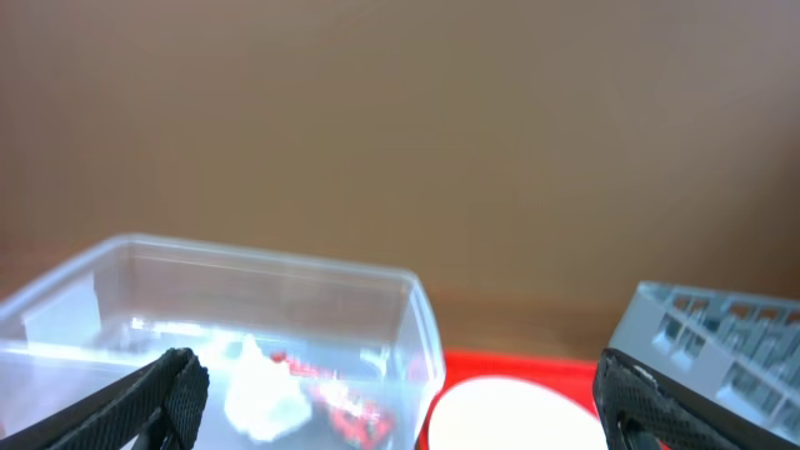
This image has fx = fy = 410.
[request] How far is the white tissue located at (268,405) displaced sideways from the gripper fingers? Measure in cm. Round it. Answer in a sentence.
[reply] Lining my fingers up with the white tissue located at (268,405) takes a sideways move of 9 centimetres left.
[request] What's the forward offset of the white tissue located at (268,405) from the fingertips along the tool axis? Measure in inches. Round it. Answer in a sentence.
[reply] In the gripper's forward direction, the gap from the tips to the white tissue located at (268,405) measures 5 inches.
